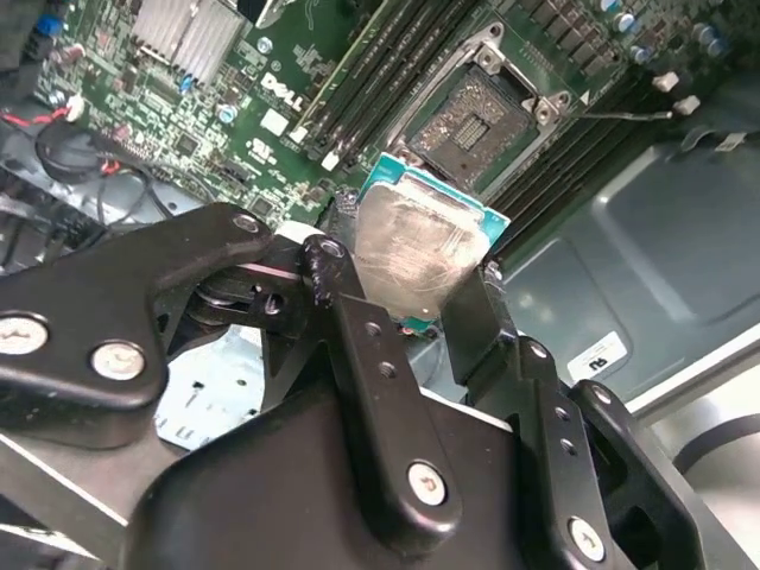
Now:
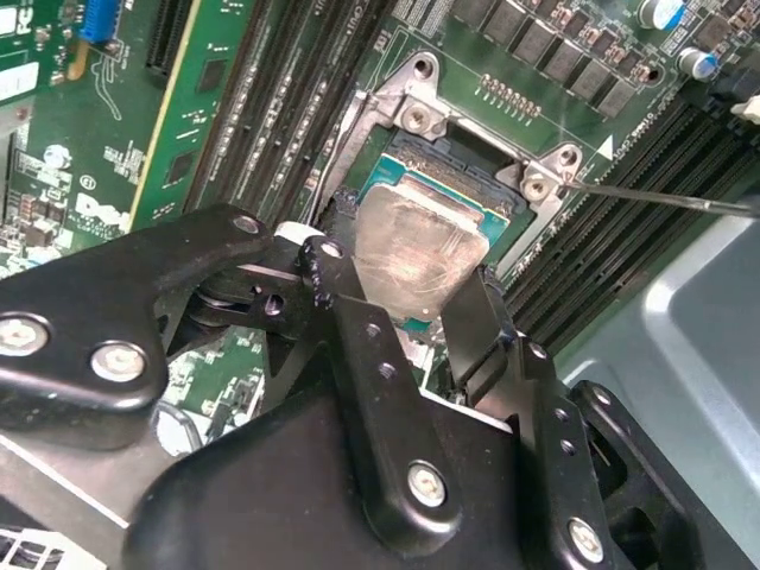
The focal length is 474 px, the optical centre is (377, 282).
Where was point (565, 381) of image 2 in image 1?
[538, 253]
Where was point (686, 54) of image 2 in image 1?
[633, 48]
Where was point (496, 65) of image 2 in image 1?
[534, 36]
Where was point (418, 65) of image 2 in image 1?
[492, 29]
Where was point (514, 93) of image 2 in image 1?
[541, 54]
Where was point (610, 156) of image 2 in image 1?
[587, 102]
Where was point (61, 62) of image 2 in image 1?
out of view
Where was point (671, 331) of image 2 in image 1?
[606, 216]
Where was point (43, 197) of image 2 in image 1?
[242, 71]
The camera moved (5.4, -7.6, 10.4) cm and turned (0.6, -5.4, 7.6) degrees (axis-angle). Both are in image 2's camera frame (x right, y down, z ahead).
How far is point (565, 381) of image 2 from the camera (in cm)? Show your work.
In image 1: (538, 253)
Lens distortion: small
Corrected for the turn = (538, 253) rotated by (-0.6, 5.4, -7.6) degrees = (584, 232)
Parallax in y = 232 - 381 = -149 px
Pixels from centre = 232 - 282 = -50 px
Depth = (focal length · move down - pixels from centre · move ahead) / parallax = (474 · (-7.6) - (-50) · 10.4) / (-149) = (-3602.4 - (-520)) / (-149) = -3082.4 / (-149) = 20.7 cm
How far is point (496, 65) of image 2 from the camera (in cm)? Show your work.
In image 1: (534, 36)
Lens distortion: small
Corrected for the turn = (534, 36) rotated by (-0.6, 5.4, -7.6) degrees = (549, 12)
Parallax in x = 549 - 496 = 53 px
Pixels from centre = 549 - 377 = 172 px
Depth = (focal length · move right - pixels from centre · move ahead) / parallax = (474 · 5.4 - 172 · 10.4) / 53 = (2559.6 - 1788.8) / 53 = 770.8 / 53 = 14.5 cm
